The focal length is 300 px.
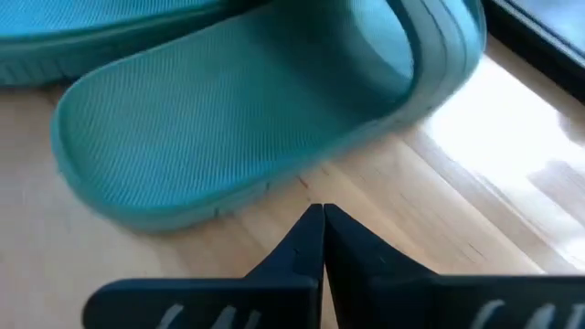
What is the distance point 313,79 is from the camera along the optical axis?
165mm

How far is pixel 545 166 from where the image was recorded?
0.198 m

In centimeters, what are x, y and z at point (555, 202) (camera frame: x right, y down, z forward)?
(16.6, 2.3, 18.8)

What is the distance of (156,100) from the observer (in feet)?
0.468

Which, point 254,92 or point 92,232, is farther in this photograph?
point 254,92

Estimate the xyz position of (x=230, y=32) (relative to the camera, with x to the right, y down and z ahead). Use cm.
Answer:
(-3.7, -7.4, 16.3)

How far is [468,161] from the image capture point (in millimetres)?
188

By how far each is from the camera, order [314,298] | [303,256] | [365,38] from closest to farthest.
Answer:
[314,298], [303,256], [365,38]

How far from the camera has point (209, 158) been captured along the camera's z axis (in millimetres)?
138

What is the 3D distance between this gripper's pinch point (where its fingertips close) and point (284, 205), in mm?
47

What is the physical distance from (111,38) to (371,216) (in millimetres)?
161

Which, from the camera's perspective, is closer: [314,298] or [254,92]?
[314,298]

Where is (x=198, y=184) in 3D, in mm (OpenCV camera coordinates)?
(-44, 8, 131)

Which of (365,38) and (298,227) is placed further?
(365,38)

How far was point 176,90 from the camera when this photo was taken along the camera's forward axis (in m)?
0.147

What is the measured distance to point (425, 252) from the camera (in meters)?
0.157

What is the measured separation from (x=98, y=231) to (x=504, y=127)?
9.95 inches

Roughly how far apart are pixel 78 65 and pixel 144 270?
108 millimetres

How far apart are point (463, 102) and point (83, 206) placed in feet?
0.780

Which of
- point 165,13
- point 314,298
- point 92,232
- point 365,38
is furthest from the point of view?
point 365,38

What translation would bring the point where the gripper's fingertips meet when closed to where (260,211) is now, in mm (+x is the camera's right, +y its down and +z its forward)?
(-29, 4, 40)

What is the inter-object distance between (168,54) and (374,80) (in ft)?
0.369

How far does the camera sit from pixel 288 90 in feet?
0.524

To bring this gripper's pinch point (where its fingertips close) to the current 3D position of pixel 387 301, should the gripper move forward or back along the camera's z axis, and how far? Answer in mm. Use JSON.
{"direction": "back", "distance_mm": 60}

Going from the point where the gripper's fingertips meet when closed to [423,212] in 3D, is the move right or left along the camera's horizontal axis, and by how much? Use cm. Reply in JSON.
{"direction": "right", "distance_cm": 6.1}

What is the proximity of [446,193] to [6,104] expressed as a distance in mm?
241

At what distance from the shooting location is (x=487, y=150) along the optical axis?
0.195 m
